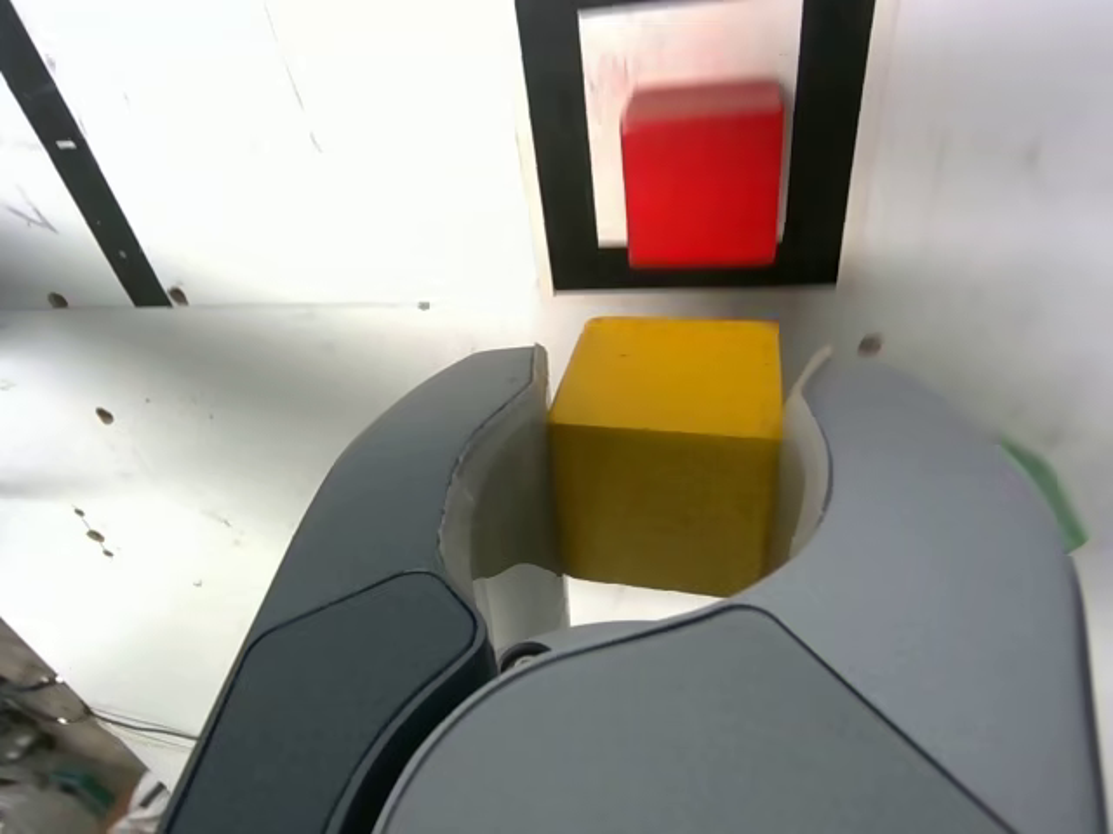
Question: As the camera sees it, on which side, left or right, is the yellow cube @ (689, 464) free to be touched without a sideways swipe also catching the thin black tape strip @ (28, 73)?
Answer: right

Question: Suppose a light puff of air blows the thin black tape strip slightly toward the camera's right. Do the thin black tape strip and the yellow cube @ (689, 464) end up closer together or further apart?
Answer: closer together

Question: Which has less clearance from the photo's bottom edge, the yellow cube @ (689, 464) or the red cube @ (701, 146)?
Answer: the yellow cube

